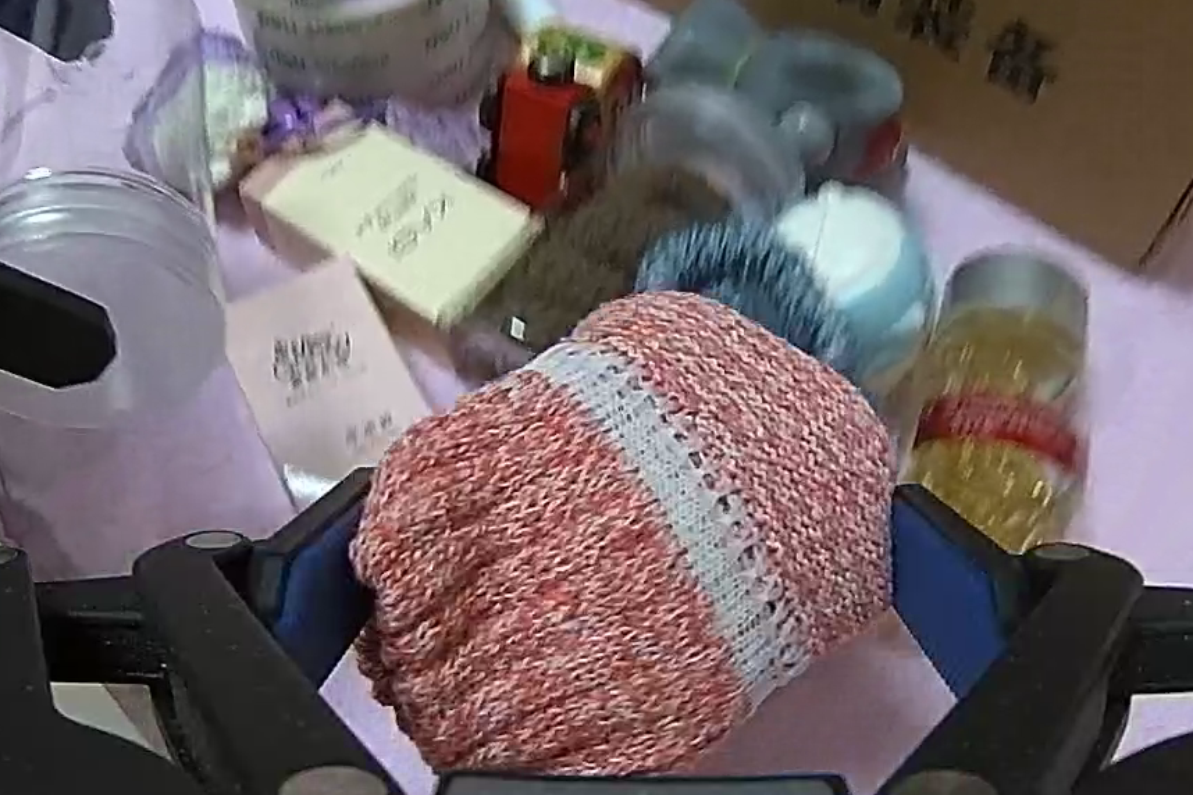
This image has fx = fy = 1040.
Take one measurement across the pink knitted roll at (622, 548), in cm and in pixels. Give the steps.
Physical span ≈ 5.5 cm
Edges: (511, 374), (735, 725)
Span in pixels = √((735 - 511)² + (725 - 374)²) = 416 px
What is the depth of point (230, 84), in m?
0.282
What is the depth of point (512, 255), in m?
0.264
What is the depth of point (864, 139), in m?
0.280
